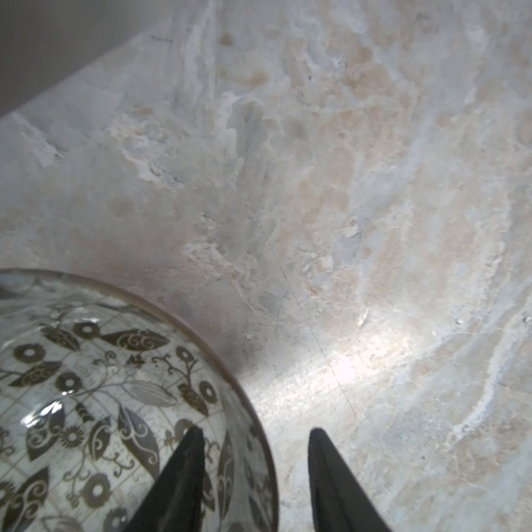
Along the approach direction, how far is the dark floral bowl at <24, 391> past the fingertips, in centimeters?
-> 1.8 cm
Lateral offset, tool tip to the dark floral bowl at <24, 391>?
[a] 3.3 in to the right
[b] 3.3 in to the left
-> [b]
